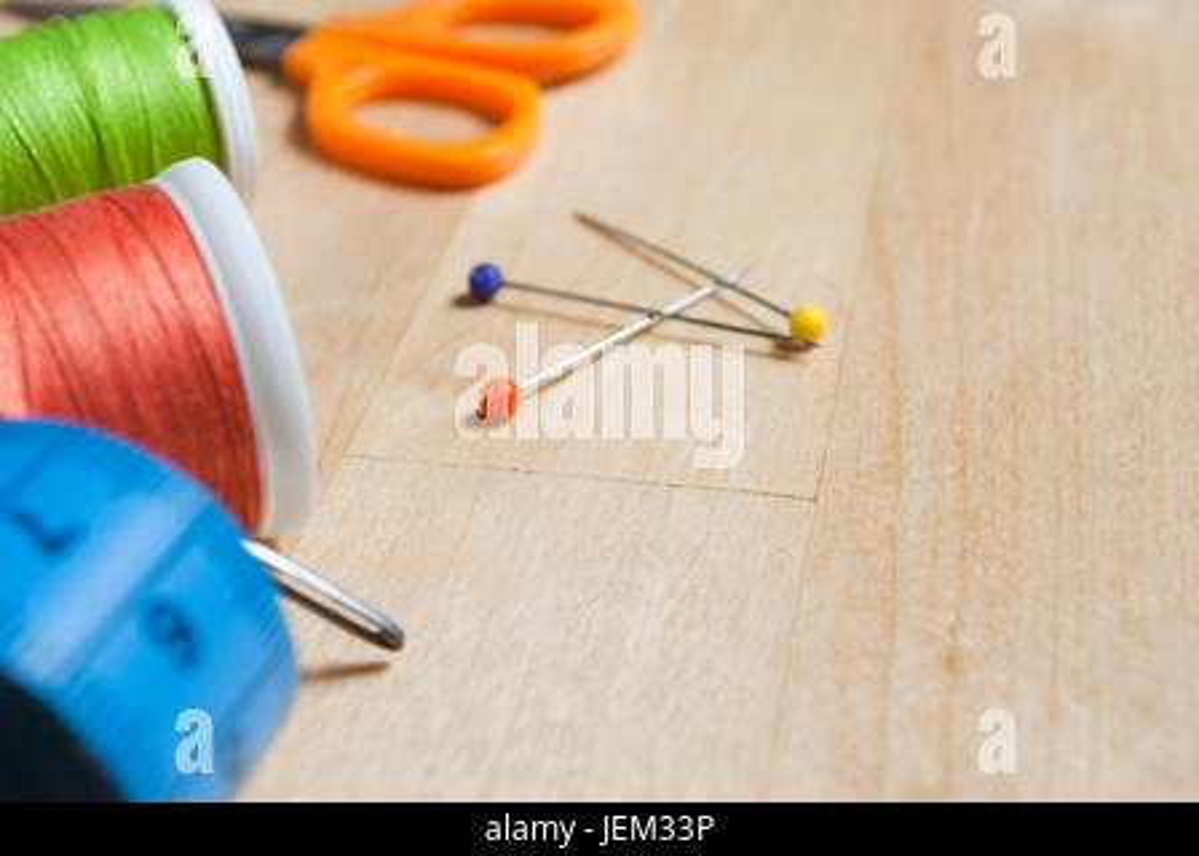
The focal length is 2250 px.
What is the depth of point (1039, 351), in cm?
21.1
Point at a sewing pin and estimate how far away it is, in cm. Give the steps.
Location: (499, 282)
Edge pixels: (472, 279), (812, 343)
Span in pixels = sqrt((812 - 472)**2 + (343 - 279)**2) = 346 px
Real span ~ 3.3 cm
Depth = focal length * real span / span in pixels = 2250 * 3.3 / 346 = 21.5 cm
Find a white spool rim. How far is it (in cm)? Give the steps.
Location: (252, 341)
Edge pixels: (202, 159), (303, 525)
Span in pixels = sqrt((303 - 202)**2 + (525 - 159)**2) = 380 px
Real span ~ 3.0 cm
Depth = focal length * real span / span in pixels = 2250 * 3.0 / 380 = 17.8 cm
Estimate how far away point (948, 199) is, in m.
0.233
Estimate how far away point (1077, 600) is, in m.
0.186
